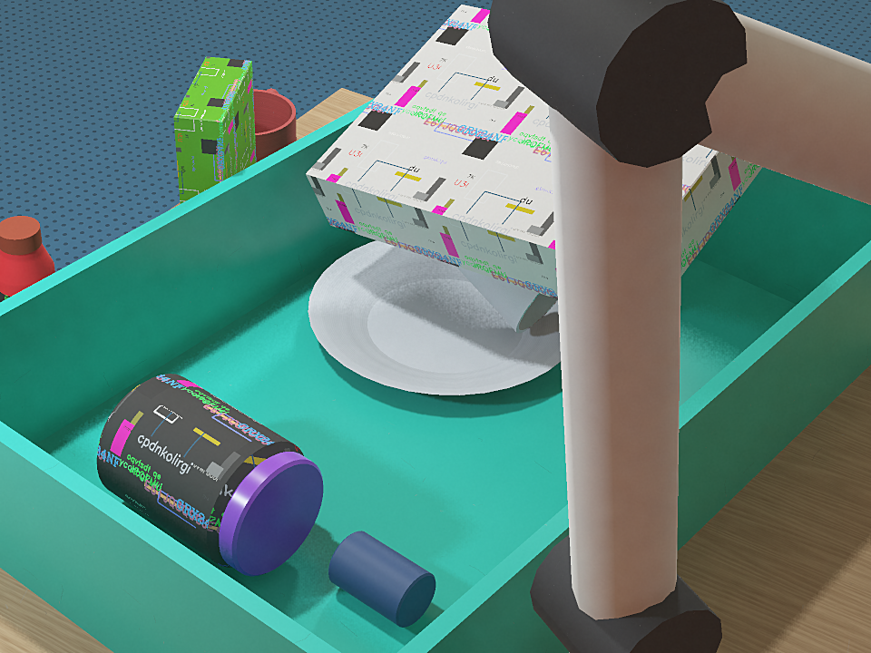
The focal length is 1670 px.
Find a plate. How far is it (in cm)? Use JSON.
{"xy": [424, 326], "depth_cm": 126.0}
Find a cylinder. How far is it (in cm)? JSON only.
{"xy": [382, 579], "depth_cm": 100.7}
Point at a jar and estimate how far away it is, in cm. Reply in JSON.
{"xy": [210, 474], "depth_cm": 100.9}
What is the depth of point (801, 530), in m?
1.105
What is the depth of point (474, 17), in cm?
128.7
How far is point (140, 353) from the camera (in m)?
1.193
